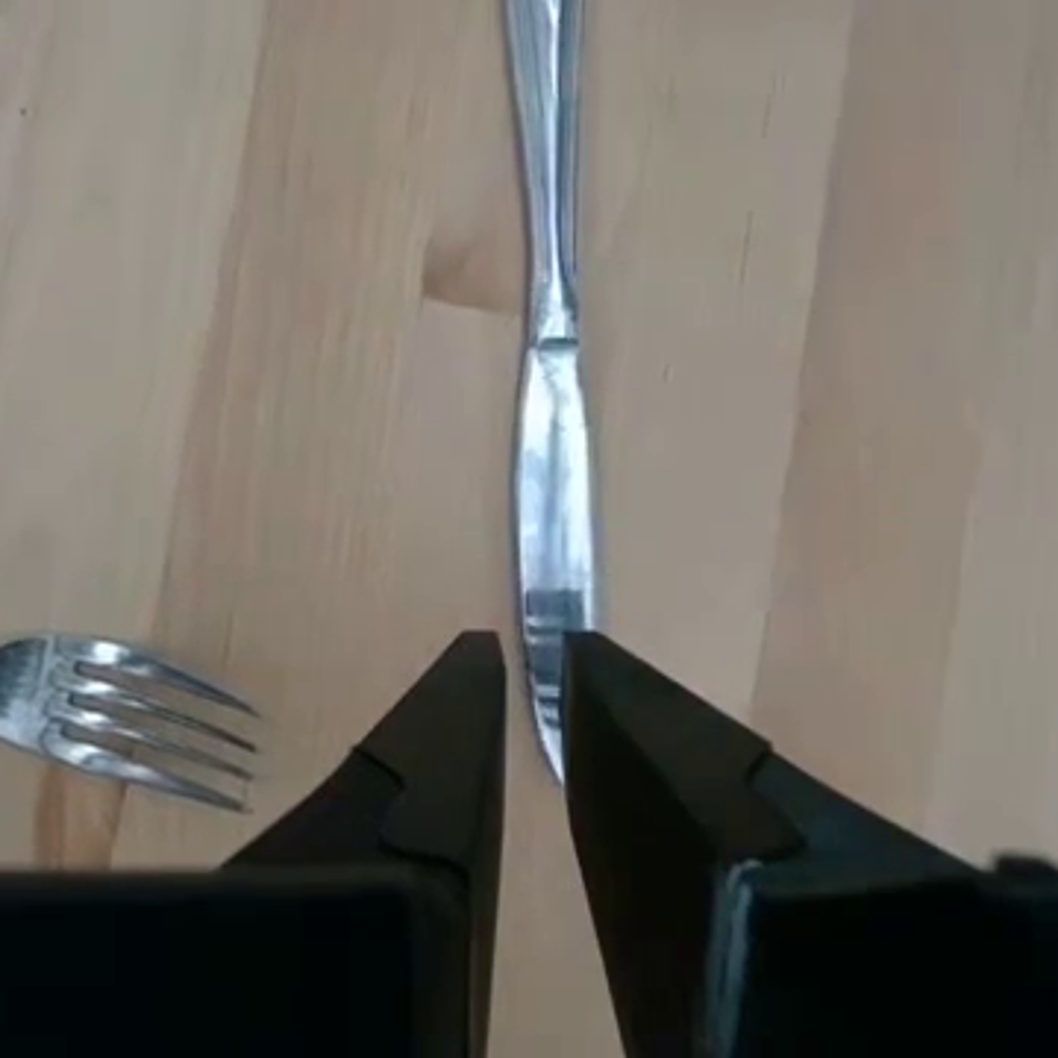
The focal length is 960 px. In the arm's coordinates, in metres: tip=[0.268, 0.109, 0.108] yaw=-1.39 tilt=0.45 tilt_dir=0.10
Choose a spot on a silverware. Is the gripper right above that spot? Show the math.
Silverware: pixel (556, 601)
Going straight down, the gripper lands at: (466, 652)
Gap right in the picture: about 0.021 m
Gap up in the picture: about 0.013 m
Picture right, in the arm's axes = (cos(yaw), sin(yaw)) = (cos(-1.39), sin(-1.39)) = (0.180, -0.984)
Picture up, in the arm's axes = (-sin(yaw), cos(yaw)) = (0.984, 0.180)
Move = gap right * picture right + gap up * picture up = 0.021 * (0.180, -0.984) + 0.013 * (0.984, 0.180) = (0.017, -0.018) m
Target = tip + move = (0.268, 0.109) + (0.017, -0.018) = (0.285, 0.091) m
Distance to move = sqrt(0.017^2 + (-0.018)^2) = 0.025 m
Lined up (within 0.02 m)? 0.025 >= 0.02, so no
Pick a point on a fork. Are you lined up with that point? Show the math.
Fork: pixel (54, 689)
Going straight down, the gripper lands at: (466, 652)
Gap right in the picture: about -0.092 m
Gap up in the picture: about -0.009 m
Picture right, in the arm's axes = (cos(yaw), sin(yaw)) = (cos(-1.39), sin(-1.39)) = (0.180, -0.984)
Picture up, in the arm's axes = (-sin(yaw), cos(yaw)) = (0.984, 0.180)
Move = gap right * picture right + gap up * picture up = -0.092 * (0.180, -0.984) + (-0.009) * (0.984, 0.180) = (-0.025, 0.089) m
Target = tip + move = (0.268, 0.109) + (-0.025, 0.089) = (0.243, 0.198) m
Distance to move = sqrt((-0.025)^2 + 0.089^2) = 0.092 m
Lined up (within 0.02 m)? 0.092 >= 0.02, so no
